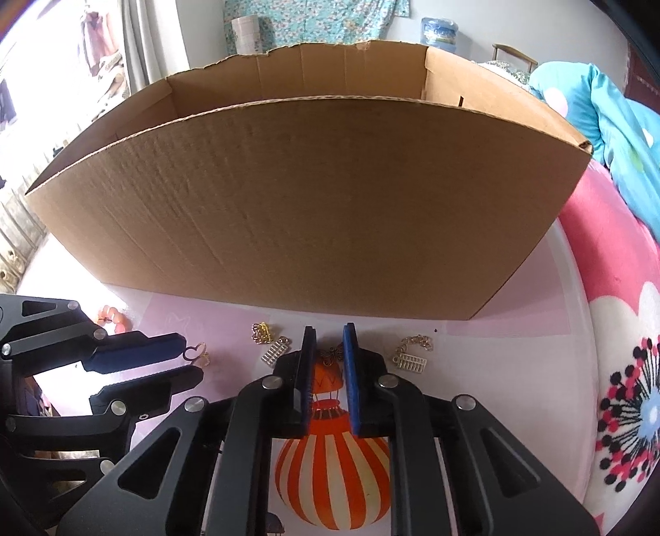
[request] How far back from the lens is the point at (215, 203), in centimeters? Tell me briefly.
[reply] The point at (215, 203) sits 7.2 cm from the camera.
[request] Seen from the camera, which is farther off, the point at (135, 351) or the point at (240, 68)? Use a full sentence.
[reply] Of the point at (135, 351) and the point at (240, 68), the more remote from the camera is the point at (240, 68).
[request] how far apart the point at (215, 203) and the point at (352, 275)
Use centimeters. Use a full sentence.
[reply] The estimated distance from the point at (352, 275) to the point at (215, 203) is 5.8 cm.
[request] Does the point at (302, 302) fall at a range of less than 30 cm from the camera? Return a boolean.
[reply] true
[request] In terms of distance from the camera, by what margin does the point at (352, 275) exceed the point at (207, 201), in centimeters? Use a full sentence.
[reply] Along the optical axis, the point at (352, 275) is offset behind the point at (207, 201) by 3.0 cm.
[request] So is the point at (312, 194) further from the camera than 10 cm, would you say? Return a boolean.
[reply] false
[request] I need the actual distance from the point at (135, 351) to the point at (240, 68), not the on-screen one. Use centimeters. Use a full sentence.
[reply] The point at (240, 68) lies at a distance from the point at (135, 351) of about 27.3 cm.
